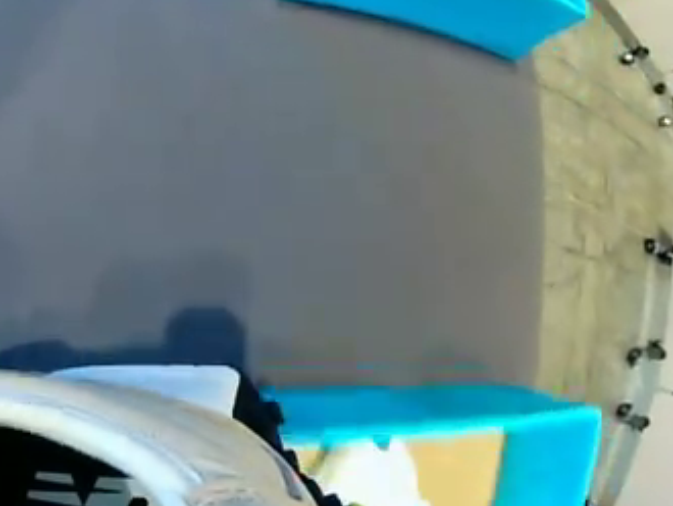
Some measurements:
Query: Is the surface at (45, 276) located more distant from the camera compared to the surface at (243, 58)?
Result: No
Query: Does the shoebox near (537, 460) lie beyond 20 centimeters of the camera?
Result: Yes
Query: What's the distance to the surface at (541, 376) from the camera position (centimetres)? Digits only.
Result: 140.4
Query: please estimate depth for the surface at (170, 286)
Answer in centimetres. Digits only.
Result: 35.3
